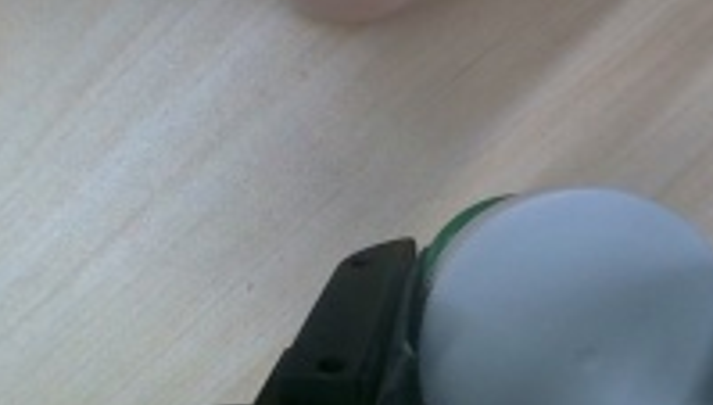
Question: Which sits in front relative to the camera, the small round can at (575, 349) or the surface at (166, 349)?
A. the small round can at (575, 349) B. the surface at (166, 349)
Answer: A. the small round can at (575, 349)

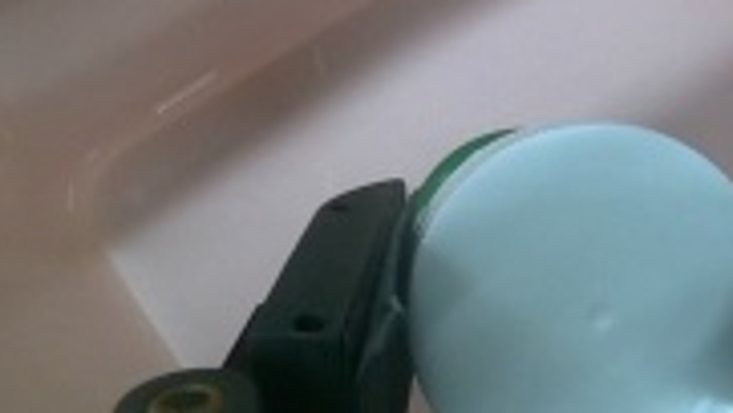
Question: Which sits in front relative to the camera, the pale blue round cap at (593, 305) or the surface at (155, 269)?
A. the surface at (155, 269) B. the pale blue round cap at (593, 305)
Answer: B. the pale blue round cap at (593, 305)

